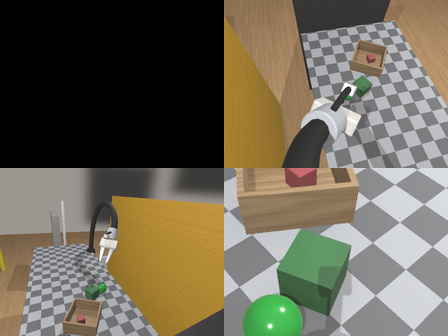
In camera coordinates, the ball at <272, 325> has a depth of 26 cm.
Straight-line distance, the ball at <272, 325> to the spot at pixel <431, 210>: 29 cm.
In this photo, of the spot at pixel <389, 278> and the bin at <269, 174>, the more distant one is the bin at <269, 174>.
Between the spot at pixel <422, 269> and the block at <313, 271>, the nearer to the camera turns out to be the block at <313, 271>.
Between the spot at pixel <315, 249> and the spot at pixel <375, 279>, the one that lies farther from the camera is the spot at pixel <375, 279>.
